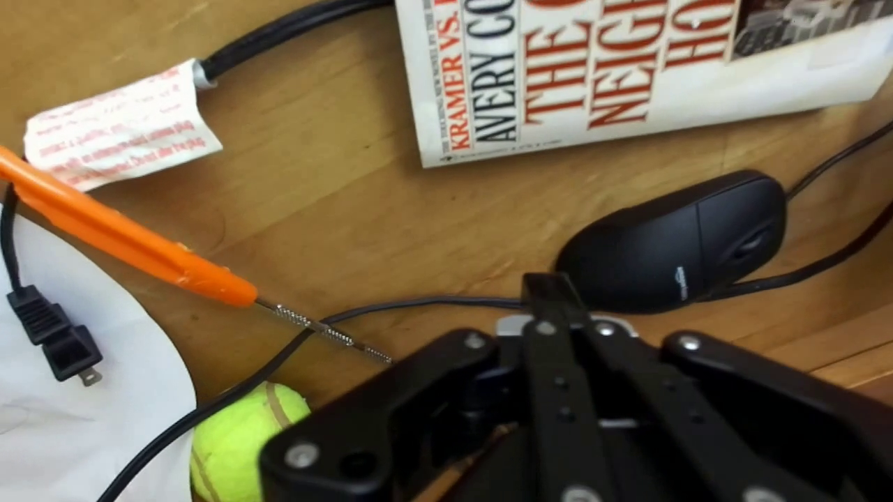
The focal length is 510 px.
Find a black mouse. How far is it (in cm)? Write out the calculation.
Position in the image: (670, 244)
Edges: (659, 197), (694, 302)
Apparent span = sqrt((694 - 659)**2 + (302 - 197)**2) = 111 px
Actual span ~ 5.1 cm
Distance from the camera = focal length * actual span / apparent span = 510 * 5.1 / 111 = 23.4 cm
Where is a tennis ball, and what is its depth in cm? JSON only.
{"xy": [244, 438], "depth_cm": 24.6}
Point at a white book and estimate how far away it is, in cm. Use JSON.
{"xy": [614, 63], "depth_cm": 17.4}
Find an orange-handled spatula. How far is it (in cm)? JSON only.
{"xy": [125, 229], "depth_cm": 18.6}
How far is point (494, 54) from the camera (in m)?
0.166
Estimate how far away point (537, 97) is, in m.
0.179
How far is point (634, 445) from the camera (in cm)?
9.1
